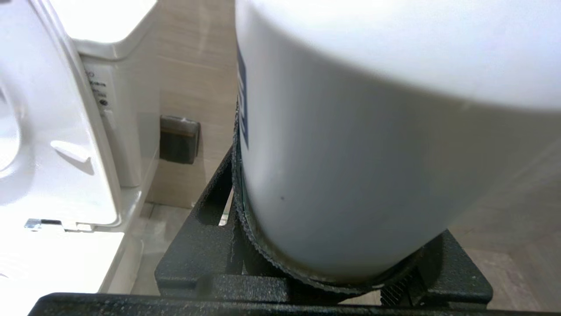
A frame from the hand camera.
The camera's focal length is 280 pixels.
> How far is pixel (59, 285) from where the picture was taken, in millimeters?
411 millimeters.
